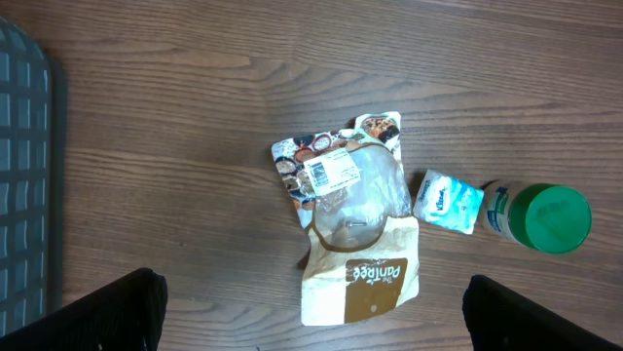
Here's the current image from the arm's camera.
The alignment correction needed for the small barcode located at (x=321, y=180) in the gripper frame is 0.9 centimetres right and 7.1 centimetres down.
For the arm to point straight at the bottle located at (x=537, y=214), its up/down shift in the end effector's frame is 8.9 centimetres down.
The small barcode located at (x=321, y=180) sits 22.2 centimetres from the gripper's fingertips.
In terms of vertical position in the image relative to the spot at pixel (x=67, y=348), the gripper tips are further up.
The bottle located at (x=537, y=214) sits 28.9 centimetres from the gripper's fingertips.
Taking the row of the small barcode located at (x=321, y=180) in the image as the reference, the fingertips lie below it.
